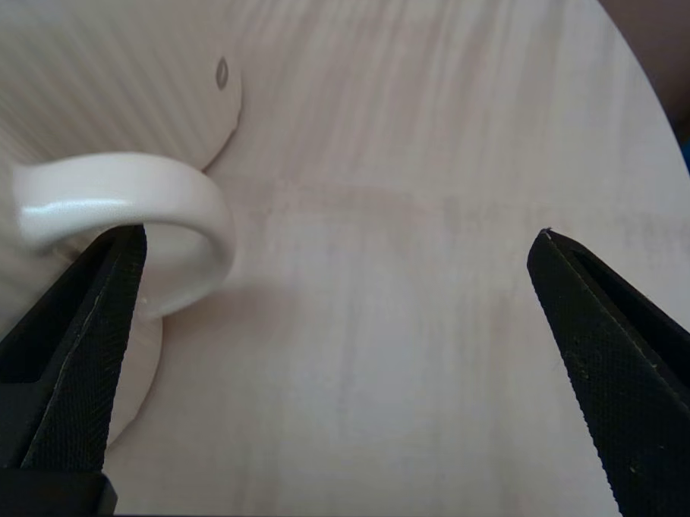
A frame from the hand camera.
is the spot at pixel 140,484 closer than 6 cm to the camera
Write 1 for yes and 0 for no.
0
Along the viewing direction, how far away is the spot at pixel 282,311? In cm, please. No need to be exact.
16 cm
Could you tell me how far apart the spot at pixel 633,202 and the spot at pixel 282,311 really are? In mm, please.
126 mm
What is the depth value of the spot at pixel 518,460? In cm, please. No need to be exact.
14 cm
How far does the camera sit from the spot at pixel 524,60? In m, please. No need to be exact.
0.20 m
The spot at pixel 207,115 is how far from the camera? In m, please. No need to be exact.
0.17 m
